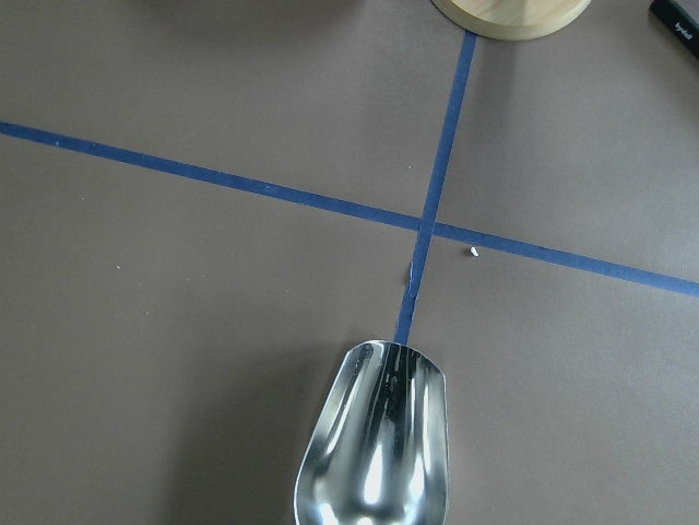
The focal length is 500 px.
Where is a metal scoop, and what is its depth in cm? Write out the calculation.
Pixel: (377, 448)
Opposite edges: (312, 432), (447, 432)
Size in the image = 447 - 312 = 135 px
True size: about 9.2 cm
Depth = focal length * true size / size in the image = 500 * 9.2 / 135 = 34.1 cm
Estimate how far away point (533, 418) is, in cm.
36.1
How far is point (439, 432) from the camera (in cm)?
34.5
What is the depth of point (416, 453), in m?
0.334
